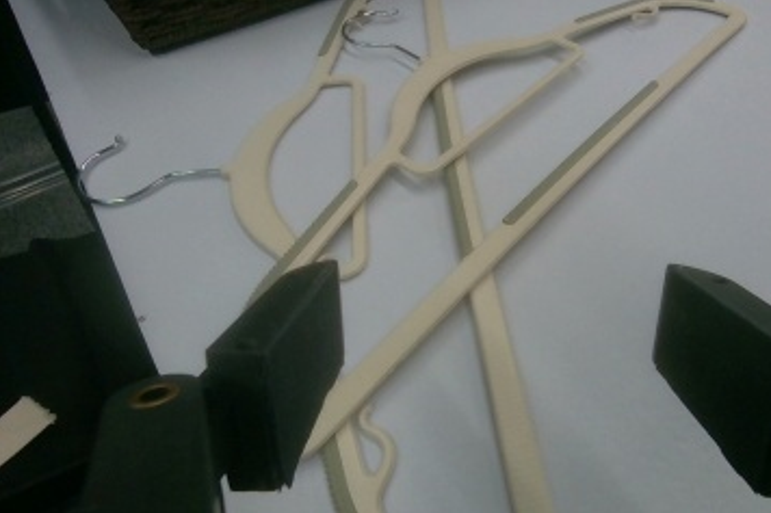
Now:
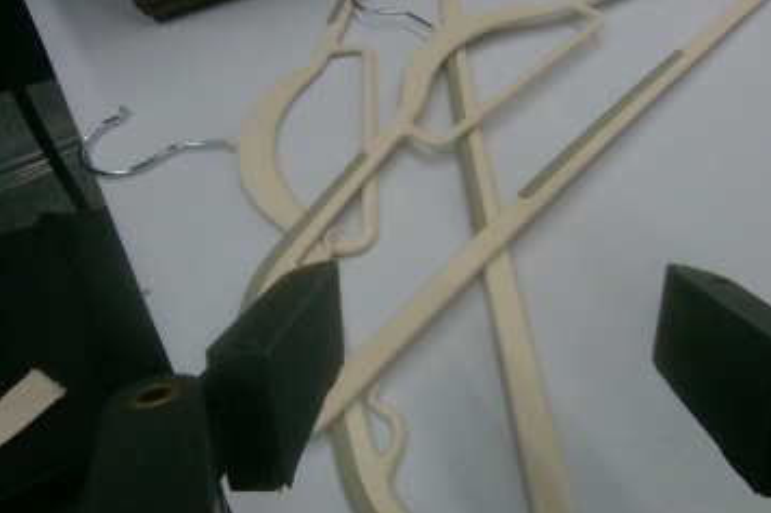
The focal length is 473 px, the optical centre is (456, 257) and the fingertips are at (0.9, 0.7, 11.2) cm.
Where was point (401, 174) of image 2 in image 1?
[390, 201]
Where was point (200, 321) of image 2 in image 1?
[195, 347]
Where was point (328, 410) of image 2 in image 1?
[322, 425]
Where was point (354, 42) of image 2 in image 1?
[344, 73]
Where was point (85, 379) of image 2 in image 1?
[75, 411]
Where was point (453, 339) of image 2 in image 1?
[441, 361]
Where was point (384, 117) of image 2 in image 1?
[373, 147]
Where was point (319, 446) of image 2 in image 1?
[311, 468]
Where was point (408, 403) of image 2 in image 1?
[398, 424]
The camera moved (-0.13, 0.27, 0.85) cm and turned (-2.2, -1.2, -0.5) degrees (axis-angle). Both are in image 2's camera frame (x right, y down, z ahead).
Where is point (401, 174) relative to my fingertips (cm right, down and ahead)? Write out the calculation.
Same point in image 1: (390, 201)
Lens distortion: small
With the camera's turn undone = (390, 201) rotated by (2.2, 1.2, 0.5) degrees = (400, 182)
Disparity in y = 182 - 174 = 8 px, too small to triangulate
Estimated depth ≈ 23.3 cm
Right of the camera = (x - centre x) * depth / focal length = (401 - 456) * 23.3 / 473 = -2.7 cm
Down from the camera = (y - centre y) * depth / focal length = (174 - 257) * 23.3 / 473 = -4.1 cm
Offset = (right, down, depth) - fingertips = (-2.7, -4.1, 23.3) - (0.9, 0.7, 11.2) = (-3.6, -4.8, 12.1) cm
Between the fingers? no
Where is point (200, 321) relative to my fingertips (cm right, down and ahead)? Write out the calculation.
Same point in image 1: (195, 347)
Lens distortion: small
With the camera's turn undone = (195, 347) rotated by (2.2, 1.2, 0.5) degrees = (209, 325)
Disparity in x = 209 - 200 = 9 px, too small to triangulate
Estimated depth ≈ 18.9 cm
Right of the camera = (x - centre x) * depth / focal length = (200 - 456) * 18.9 / 473 = -10.2 cm
Down from the camera = (y - centre y) * depth / focal length = (321 - 257) * 18.9 / 473 = 2.6 cm
Offset = (right, down, depth) - fingertips = (-10.2, 2.6, 18.9) - (0.9, 0.7, 11.2) = (-11.1, 1.9, 7.7) cm
Between the fingers? no
